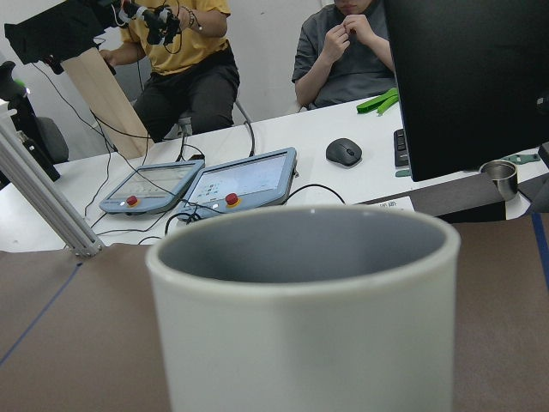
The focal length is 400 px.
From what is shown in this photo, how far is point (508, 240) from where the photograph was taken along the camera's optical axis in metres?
0.489

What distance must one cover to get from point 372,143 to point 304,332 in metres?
0.943

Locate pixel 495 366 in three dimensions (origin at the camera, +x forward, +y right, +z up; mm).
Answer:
(384, 213, -157)

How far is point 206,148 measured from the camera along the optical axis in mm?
1329

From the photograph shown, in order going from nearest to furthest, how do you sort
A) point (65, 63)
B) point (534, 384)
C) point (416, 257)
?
point (416, 257) → point (534, 384) → point (65, 63)

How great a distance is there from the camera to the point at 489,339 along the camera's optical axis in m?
0.407

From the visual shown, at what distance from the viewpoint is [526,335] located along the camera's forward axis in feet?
1.301

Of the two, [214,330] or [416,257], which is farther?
[416,257]

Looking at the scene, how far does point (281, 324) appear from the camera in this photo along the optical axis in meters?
0.085

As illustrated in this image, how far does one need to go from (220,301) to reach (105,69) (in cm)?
149.5

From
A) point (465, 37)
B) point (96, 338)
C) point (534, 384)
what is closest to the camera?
point (534, 384)

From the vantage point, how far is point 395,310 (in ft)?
0.292

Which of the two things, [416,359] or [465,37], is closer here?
[416,359]

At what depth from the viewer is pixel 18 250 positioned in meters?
1.238

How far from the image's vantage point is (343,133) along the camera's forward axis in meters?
1.077

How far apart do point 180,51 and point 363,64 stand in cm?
81.5

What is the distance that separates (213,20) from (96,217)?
3.080 feet

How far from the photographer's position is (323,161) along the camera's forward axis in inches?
39.32

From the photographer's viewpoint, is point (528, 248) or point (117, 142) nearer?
point (528, 248)

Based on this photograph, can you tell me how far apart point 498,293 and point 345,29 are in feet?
3.793

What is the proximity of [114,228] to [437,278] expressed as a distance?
1135mm

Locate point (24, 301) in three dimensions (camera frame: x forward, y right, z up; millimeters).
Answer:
(786, -499, -193)

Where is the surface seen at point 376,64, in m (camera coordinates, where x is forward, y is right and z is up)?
(1.410, 0.357, 0.497)
